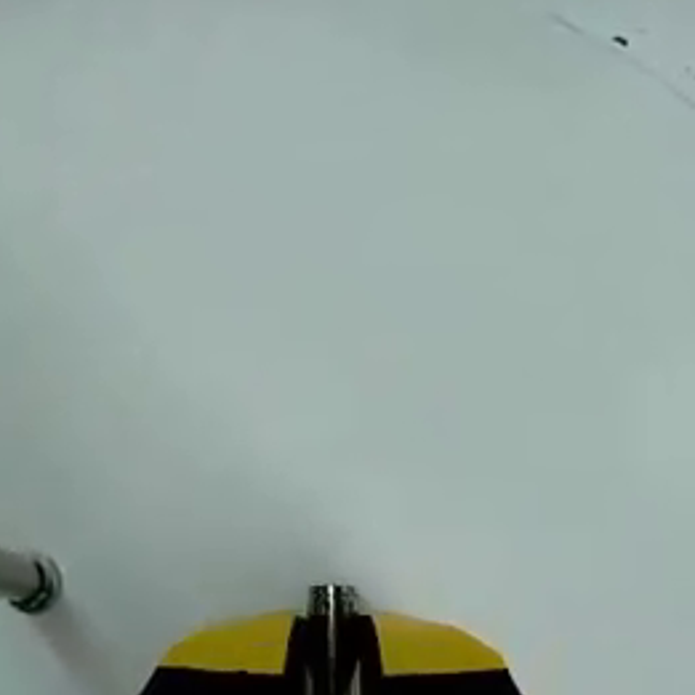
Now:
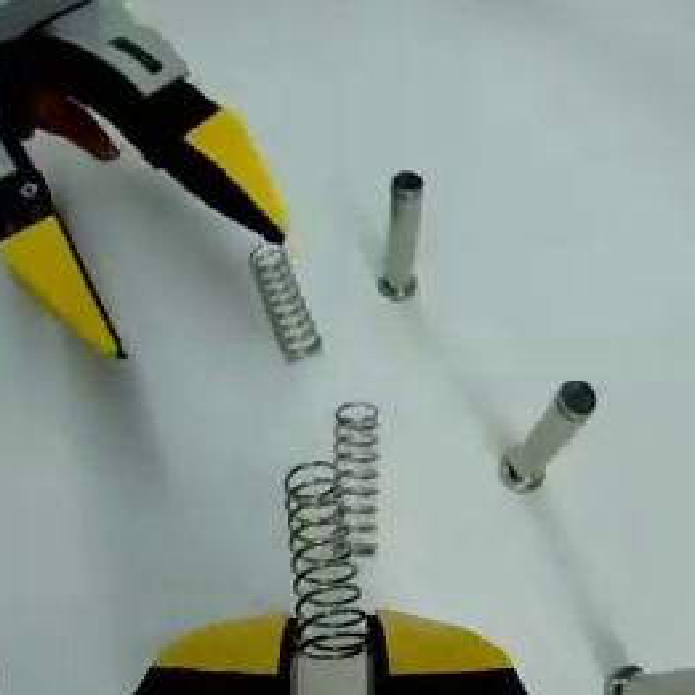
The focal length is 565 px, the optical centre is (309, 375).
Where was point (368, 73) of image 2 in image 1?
out of view
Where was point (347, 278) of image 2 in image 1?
out of view
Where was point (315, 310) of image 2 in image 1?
out of view
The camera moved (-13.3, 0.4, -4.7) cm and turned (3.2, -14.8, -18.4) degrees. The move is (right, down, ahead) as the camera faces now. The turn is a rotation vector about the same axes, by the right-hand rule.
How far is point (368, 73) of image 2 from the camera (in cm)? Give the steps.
Same point in image 1: out of view, so can't triangulate
Depth by eye ≈ 33.2 cm
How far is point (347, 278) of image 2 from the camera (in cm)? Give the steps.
Same point in image 1: out of view, so can't triangulate
Depth by eye ≈ 24.2 cm
